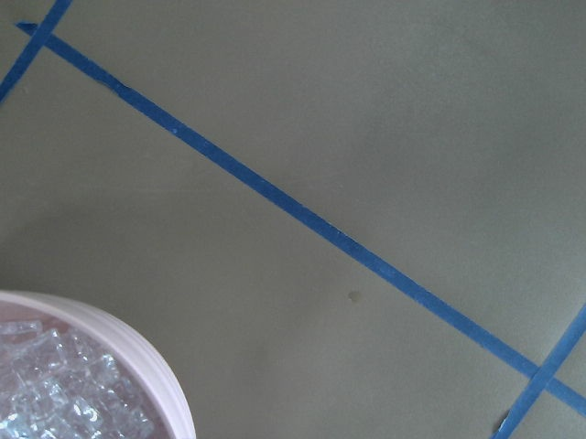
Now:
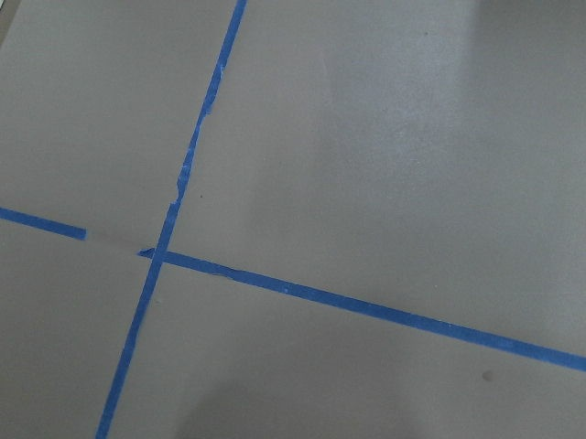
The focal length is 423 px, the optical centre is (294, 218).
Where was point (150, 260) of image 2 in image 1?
[29, 37]
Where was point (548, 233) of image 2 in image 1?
[487, 174]
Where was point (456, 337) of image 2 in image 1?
[339, 247]
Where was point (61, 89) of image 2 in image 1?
out of view
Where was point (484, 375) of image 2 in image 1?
[351, 294]
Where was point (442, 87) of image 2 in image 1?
out of view
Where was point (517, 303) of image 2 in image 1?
[419, 235]
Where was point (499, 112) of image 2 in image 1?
[503, 13]
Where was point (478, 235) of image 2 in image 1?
[412, 148]
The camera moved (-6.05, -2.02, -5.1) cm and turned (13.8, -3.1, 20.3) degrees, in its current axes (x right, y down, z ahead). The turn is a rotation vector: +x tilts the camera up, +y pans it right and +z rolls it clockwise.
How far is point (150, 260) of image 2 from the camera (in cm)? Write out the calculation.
Match in image 1: (29, 37)
Lens distortion: small
With the camera's turn undone = (29, 37) rotated by (-13.8, 3.1, -20.3) degrees = (45, 239)
Shift in x = 45 − 150 = -105 px
Pixels from centre = 45 − 294 = -249 px
Depth = (focal length × move right − pixels from centre × move ahead) / shift = (423 × (-6.05) − (-249) × (-5.1)) / (-105) = (-2559.15 − 1269.9) / (-105) = -3829.05 / (-105) = 36.5 cm
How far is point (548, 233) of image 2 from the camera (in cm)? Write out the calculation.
Match in image 1: (487, 174)
Lens distortion: small
With the camera's turn undone = (487, 174) rotated by (-13.8, 3.1, -20.3) degrees = (502, 205)
Shift in x = 502 − 548 = -46 px
Pixels from centre = 502 − 294 = 208 px
Depth = (focal length × move right − pixels from centre × move ahead) / shift = (423 × (-6.05) − 208 × (-5.1)) / (-46) = (-2559.15 − (-1060.8)) / (-46) = -1498.35 / (-46) = 32.6 cm
